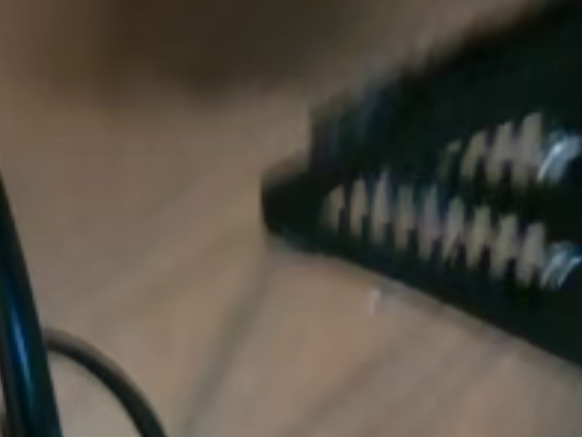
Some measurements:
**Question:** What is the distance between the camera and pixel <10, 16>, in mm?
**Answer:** approx. 271 mm

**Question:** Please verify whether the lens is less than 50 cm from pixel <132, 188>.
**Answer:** yes

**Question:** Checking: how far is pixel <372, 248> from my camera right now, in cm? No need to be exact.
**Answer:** approx. 22 cm

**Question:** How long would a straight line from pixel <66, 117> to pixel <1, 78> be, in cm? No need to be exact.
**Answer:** approx. 2 cm

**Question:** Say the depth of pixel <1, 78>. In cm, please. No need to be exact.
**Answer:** approx. 27 cm

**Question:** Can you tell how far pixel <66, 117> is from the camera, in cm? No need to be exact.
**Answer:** approx. 28 cm

